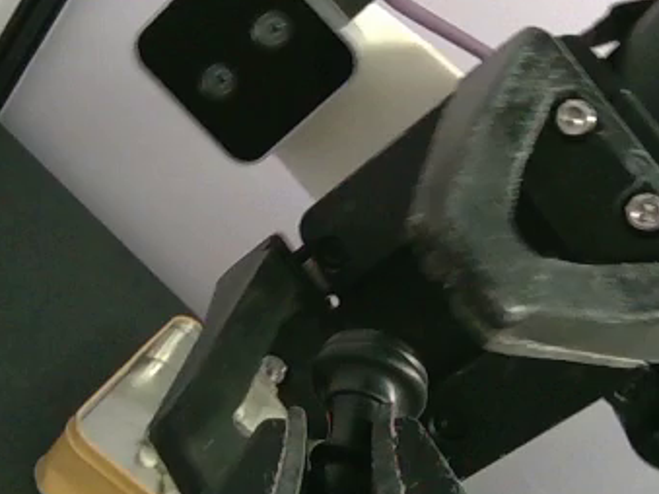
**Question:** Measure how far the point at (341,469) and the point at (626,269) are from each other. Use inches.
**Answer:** Around 2 inches

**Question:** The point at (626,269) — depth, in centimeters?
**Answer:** Around 12 centimeters

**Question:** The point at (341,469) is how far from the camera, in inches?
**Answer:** Around 4 inches

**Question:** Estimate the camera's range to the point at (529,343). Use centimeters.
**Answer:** Around 10 centimeters

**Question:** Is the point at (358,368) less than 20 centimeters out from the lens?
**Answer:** Yes

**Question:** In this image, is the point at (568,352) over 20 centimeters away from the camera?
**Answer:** No

